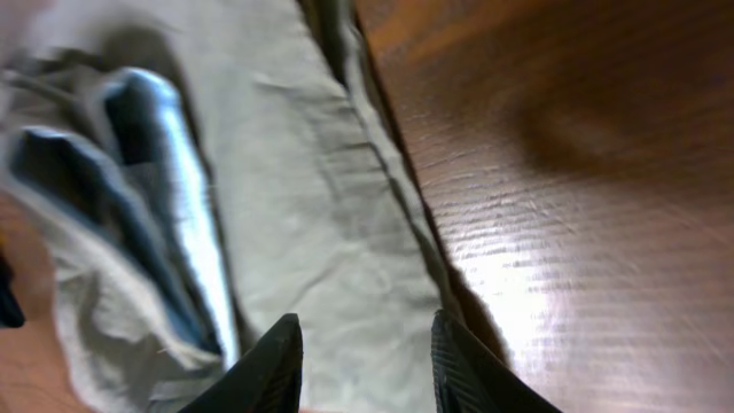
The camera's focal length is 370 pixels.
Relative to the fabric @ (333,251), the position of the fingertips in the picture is lower.
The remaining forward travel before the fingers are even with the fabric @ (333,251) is 69 mm.
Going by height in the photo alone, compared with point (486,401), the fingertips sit higher.
